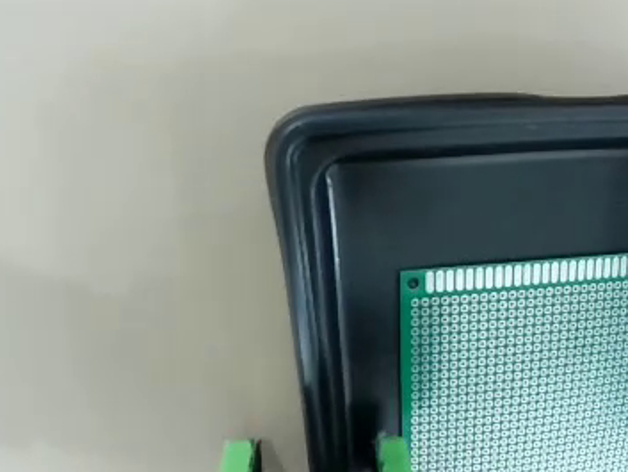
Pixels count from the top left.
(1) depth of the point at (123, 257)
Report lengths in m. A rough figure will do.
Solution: The depth is 0.15 m.
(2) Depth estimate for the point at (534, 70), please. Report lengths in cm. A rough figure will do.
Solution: 14 cm, roughly.
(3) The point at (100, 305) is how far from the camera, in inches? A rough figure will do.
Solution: Around 6 in.
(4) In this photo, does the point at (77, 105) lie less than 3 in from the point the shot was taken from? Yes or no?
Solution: No.
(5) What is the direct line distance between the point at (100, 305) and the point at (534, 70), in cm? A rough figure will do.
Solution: 12 cm
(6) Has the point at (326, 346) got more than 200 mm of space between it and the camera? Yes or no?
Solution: No.
